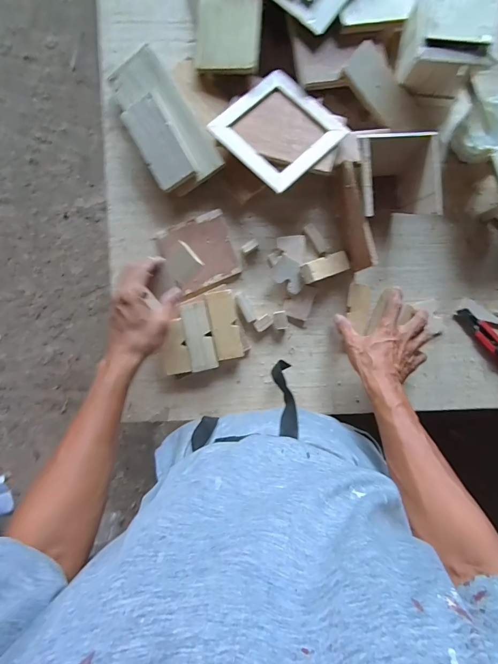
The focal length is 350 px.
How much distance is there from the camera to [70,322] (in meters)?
1.422

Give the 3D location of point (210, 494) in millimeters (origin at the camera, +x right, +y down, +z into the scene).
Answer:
(-30, 125, 270)

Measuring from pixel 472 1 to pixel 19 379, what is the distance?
162.0 centimetres

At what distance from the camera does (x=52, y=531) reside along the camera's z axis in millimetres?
338

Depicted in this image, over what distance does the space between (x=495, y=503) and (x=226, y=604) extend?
2.002m

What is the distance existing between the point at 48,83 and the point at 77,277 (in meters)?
0.762

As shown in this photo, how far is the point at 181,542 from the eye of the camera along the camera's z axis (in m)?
0.223

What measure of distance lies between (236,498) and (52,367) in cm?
134.8

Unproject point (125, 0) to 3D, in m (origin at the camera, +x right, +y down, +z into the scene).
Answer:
(-0.198, -0.529, 0.561)

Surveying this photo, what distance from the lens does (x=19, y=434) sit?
1.375m

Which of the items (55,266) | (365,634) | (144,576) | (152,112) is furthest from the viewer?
(55,266)

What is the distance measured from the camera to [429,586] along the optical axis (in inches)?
7.99

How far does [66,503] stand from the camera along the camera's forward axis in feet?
1.162

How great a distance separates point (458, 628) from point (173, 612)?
14.3 centimetres

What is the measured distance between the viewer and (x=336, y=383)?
0.591 metres

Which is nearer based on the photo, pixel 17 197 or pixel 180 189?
pixel 180 189

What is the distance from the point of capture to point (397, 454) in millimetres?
417

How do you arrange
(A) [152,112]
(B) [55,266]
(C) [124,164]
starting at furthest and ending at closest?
1. (B) [55,266]
2. (C) [124,164]
3. (A) [152,112]

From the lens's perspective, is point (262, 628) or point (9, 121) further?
point (9, 121)

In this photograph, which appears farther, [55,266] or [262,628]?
[55,266]

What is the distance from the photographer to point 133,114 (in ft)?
1.724

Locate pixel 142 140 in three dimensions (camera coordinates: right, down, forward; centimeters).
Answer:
(-16.1, -29.0, 53.1)

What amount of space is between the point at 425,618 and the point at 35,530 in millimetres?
329
